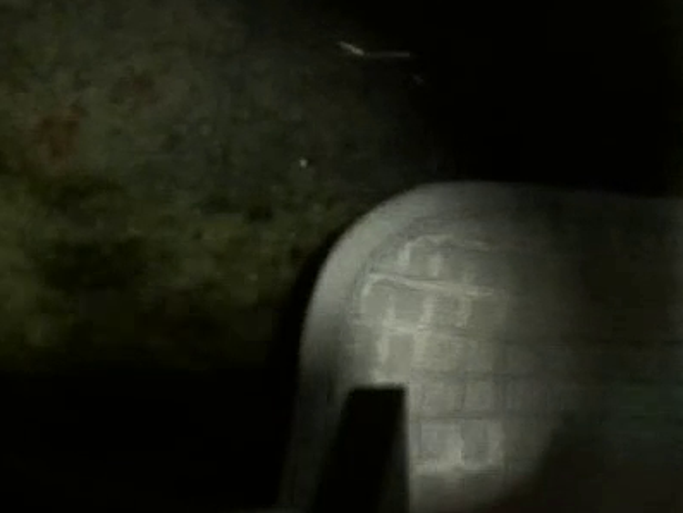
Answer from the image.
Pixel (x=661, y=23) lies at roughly 15 inches from the camera.
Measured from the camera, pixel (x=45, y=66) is 14 inches away.
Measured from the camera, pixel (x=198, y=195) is 14 inches away.
